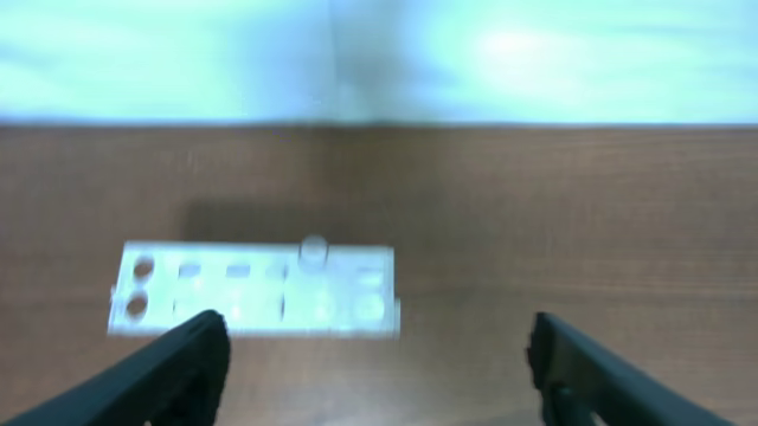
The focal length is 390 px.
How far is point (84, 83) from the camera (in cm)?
33.4
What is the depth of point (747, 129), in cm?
39.6
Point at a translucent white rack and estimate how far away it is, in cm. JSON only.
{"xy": [309, 289], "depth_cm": 24.6}
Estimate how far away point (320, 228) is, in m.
0.349
